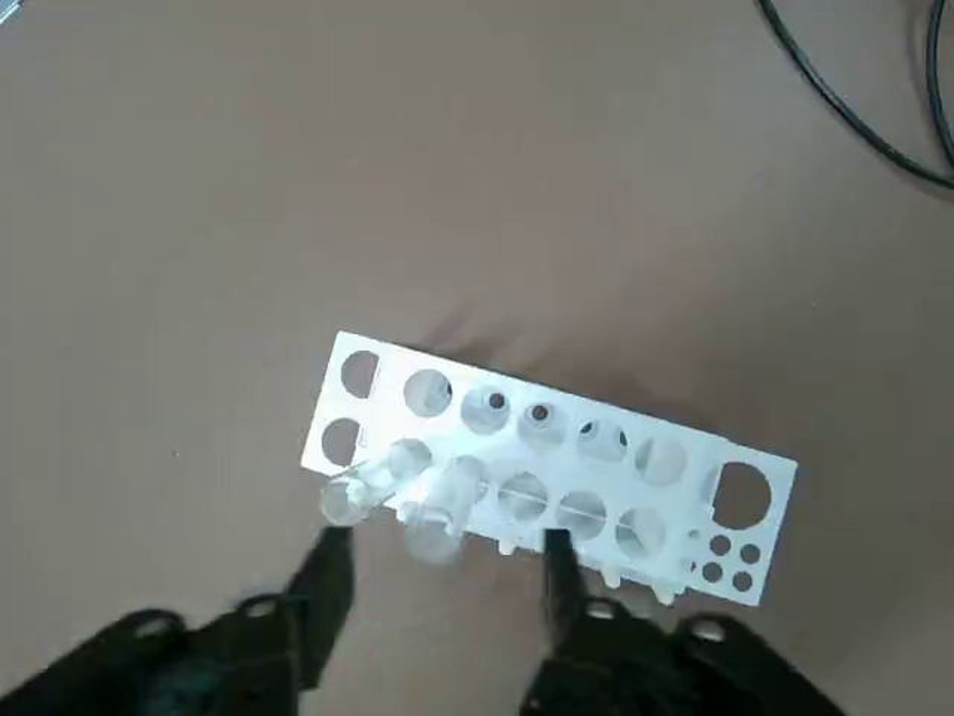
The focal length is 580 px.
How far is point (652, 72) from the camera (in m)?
0.364
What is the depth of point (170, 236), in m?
0.389
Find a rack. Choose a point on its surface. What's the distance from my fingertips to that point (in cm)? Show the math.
Where the fingertips would meet: at (449, 554), depth ≈ 15.6 cm
Rack: at (543, 470), depth ≈ 26.9 cm
Ahead = object depth - fingertip depth = 26.9 - 15.6 = 11.3 cm
Right of the fingertips ≈ 3.8 cm
Down from the fingertips ≈ -0.2 cm
Distance = √(ahead² + right² + down²) = √(11.3² + 3.8² + (-0.2)²) = 11.9 cm
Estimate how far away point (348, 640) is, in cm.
37.3
